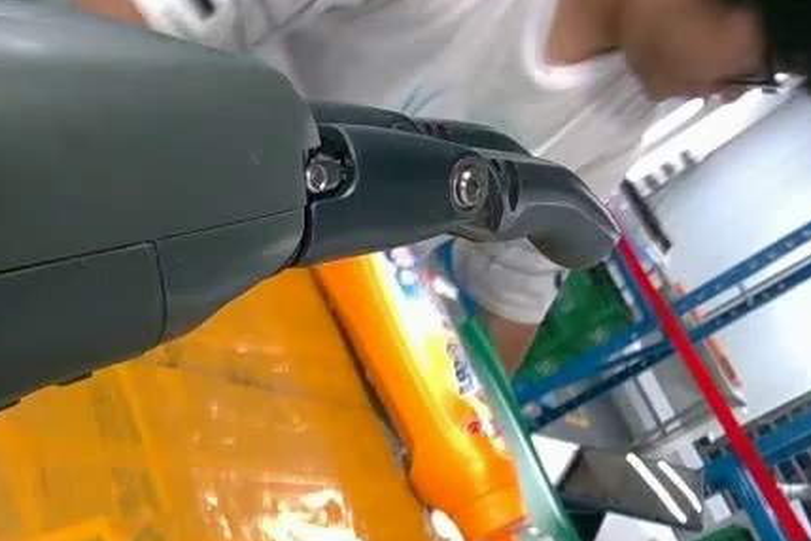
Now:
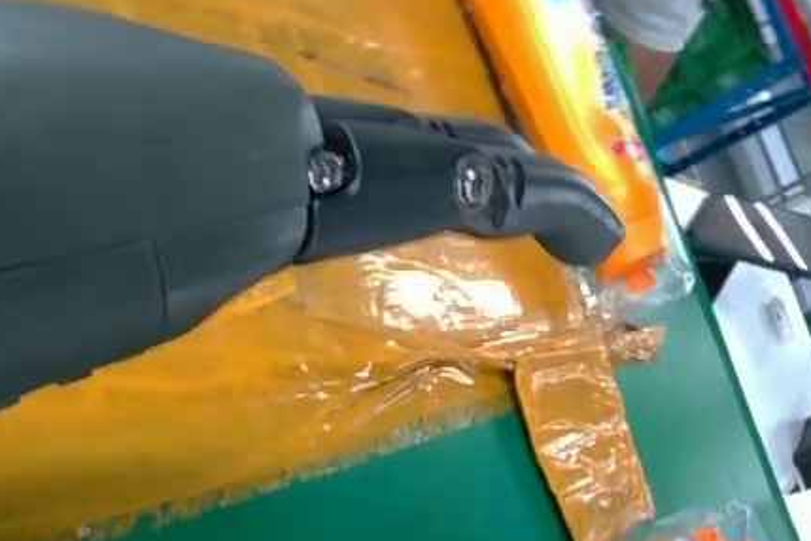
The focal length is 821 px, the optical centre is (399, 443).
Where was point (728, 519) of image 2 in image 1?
out of view
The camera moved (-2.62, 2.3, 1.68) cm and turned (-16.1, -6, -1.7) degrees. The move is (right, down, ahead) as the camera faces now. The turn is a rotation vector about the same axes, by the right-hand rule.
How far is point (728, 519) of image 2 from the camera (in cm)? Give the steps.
Match in image 1: out of view, so can't triangulate
Estimated depth ≈ 48.7 cm
